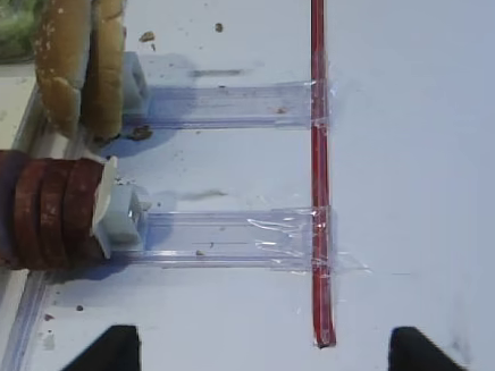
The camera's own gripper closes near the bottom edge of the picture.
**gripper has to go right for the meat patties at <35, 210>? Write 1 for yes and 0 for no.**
0

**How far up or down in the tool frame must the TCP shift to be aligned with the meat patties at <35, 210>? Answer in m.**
You'd move 0.028 metres down.

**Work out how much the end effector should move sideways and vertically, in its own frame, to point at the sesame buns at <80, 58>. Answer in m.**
Go 0.099 metres left and 0.042 metres up.

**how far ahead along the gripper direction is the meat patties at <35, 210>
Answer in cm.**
Estimated 16.8 centimetres.

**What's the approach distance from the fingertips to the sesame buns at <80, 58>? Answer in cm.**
About 21.3 centimetres.

